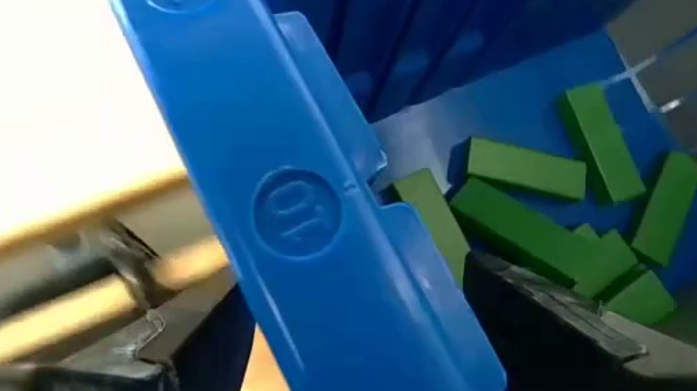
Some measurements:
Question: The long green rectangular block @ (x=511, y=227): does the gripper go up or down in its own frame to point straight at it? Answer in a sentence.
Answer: In the end effector's frame, pointing straight at the long green rectangular block @ (x=511, y=227) requires the gripper to move down.

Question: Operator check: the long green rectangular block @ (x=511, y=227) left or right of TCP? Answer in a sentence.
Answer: To grasp the long green rectangular block @ (x=511, y=227), the jaws have to slide right.

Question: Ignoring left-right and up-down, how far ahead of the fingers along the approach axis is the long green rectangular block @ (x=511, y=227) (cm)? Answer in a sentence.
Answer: The approach depth from the fingertips to the long green rectangular block @ (x=511, y=227) is about 13.1 cm.

